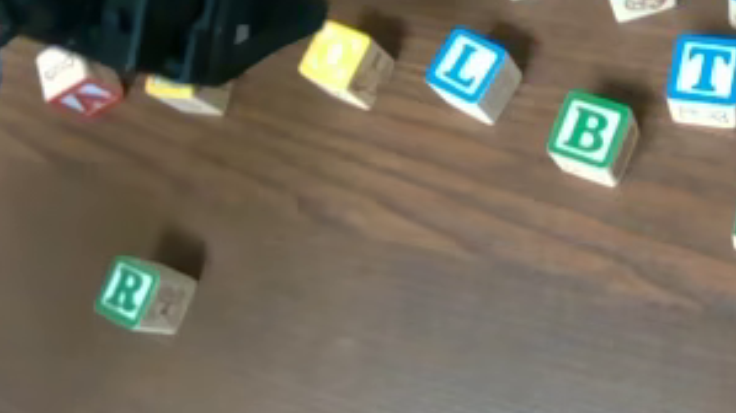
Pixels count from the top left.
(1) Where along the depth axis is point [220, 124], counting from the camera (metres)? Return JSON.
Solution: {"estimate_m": 0.460}
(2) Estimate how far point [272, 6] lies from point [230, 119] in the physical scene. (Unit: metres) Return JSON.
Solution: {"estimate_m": 0.142}
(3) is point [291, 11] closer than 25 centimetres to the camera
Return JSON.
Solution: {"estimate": false}
